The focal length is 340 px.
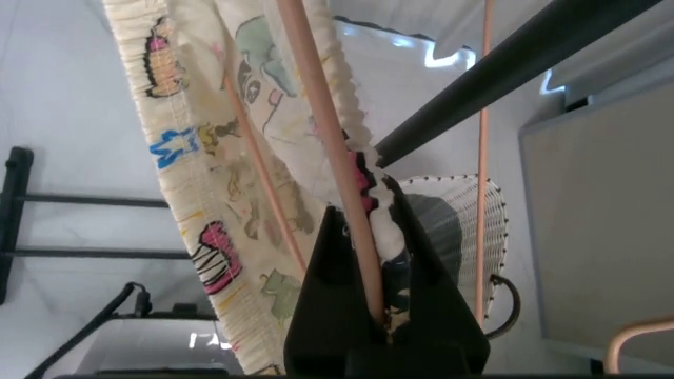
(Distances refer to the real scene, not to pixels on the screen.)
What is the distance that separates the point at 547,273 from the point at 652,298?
0.999ft

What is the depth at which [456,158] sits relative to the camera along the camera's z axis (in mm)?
1250

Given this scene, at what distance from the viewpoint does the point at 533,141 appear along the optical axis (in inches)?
51.05

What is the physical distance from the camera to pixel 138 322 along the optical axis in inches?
26.79

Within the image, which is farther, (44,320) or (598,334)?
(598,334)

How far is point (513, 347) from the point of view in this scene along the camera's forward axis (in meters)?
1.180

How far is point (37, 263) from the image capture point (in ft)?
2.841

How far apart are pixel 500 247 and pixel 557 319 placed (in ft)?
2.242

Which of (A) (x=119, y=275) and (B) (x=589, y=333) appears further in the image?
(B) (x=589, y=333)

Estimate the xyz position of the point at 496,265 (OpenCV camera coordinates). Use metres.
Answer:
(0.336, 0.155, 0.704)

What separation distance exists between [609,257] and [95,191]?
150.8cm

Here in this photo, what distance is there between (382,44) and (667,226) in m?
1.010

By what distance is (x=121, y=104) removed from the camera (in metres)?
0.984

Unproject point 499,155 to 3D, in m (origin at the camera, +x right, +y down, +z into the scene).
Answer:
(0.631, -0.137, 1.298)

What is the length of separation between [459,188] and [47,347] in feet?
3.555

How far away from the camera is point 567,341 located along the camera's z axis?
1.124 metres

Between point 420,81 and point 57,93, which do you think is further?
point 420,81

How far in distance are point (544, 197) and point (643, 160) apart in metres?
0.315

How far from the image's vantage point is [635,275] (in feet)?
3.146

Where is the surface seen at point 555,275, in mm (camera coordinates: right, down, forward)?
(768, 292, 1174)

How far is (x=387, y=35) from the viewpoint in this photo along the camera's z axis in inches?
48.87
